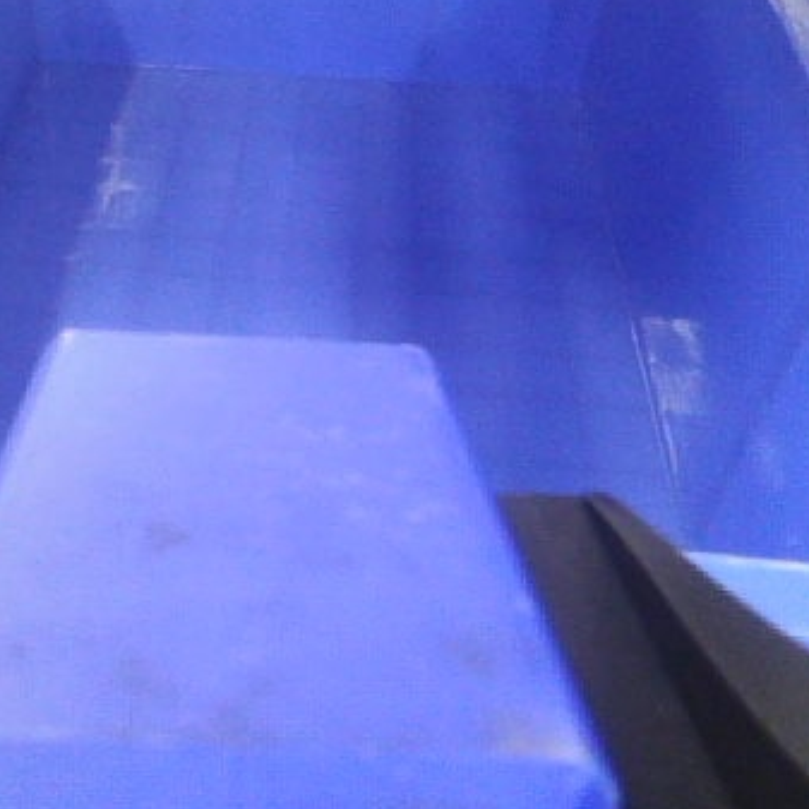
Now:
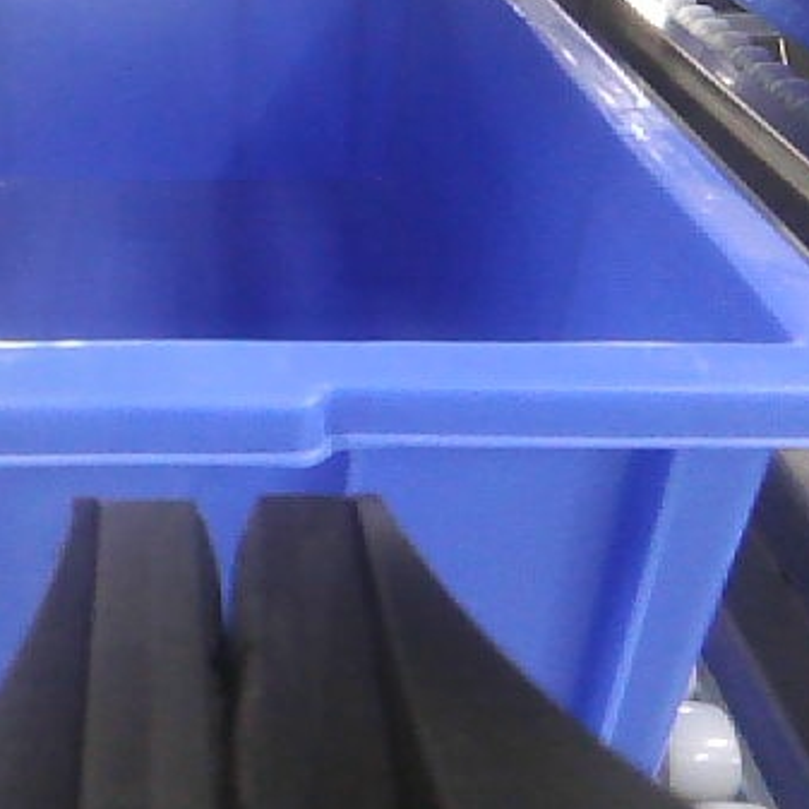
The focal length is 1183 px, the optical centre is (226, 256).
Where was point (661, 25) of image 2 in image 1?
out of view
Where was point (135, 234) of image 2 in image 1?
[312, 144]
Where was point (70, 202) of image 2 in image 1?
[247, 100]
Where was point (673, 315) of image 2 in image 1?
out of view
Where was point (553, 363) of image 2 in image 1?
[788, 591]
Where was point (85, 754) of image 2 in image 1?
on the gripper
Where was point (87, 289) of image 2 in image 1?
[262, 211]
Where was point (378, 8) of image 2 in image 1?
out of view
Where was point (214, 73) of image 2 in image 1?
out of view
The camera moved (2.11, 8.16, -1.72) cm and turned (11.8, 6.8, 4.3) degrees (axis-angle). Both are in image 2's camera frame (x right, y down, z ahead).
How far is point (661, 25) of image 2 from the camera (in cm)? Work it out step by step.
Same point in image 1: out of view, so can't triangulate
Estimated depth ≈ 105.9 cm
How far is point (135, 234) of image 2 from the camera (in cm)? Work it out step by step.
Same point in image 1: (312, 144)
Lens distortion: small
Without the rotation = (312, 144) rotated by (-11.8, -6.8, -4.3) degrees = (172, 388)
Parallax in y = 388 - 234 = 154 px
Pixels from centre = 388 - 256 = 132 px
Depth = (focal length * move down - pixels from centre * move ahead) / parallax = (1183 * 8.16 - 132 * (-1.72)) / 154 = (9653.28 - (-227.04)) / 154 = 9880.32 / 154 = 64.2 cm
